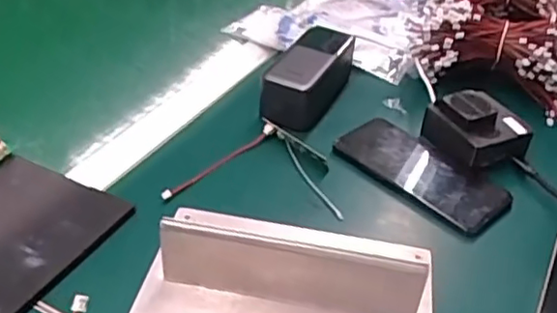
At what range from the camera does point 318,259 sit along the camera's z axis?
15.81 inches

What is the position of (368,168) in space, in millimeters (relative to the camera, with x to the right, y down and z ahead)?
(81, 11, 556)

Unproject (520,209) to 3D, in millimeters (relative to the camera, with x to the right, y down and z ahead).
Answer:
(206, 45, 530)

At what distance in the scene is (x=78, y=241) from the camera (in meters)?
0.46

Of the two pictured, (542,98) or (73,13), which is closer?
(542,98)

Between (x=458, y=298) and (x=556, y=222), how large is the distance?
12.8cm

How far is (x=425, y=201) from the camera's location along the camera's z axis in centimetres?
52.2

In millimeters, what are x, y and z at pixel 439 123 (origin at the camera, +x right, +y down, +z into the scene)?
(150, -31, 582)

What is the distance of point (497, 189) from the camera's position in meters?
0.54

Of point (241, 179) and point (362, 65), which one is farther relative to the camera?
point (362, 65)

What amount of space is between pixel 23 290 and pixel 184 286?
109mm

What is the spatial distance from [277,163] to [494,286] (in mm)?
207

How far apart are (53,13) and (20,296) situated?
2.483 ft

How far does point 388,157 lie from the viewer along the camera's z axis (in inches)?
22.40

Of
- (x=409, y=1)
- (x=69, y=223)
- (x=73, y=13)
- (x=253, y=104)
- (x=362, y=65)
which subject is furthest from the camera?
(x=73, y=13)

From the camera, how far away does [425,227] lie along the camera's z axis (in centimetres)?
50.4

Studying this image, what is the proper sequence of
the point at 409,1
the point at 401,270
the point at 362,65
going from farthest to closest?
the point at 409,1, the point at 362,65, the point at 401,270

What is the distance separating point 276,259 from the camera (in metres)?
0.41

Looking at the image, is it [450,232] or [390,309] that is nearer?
[390,309]

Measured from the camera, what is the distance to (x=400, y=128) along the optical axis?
608 mm

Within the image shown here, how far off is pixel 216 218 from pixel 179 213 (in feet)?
0.10

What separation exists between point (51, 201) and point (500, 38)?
46.1cm

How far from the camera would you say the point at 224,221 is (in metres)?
0.49
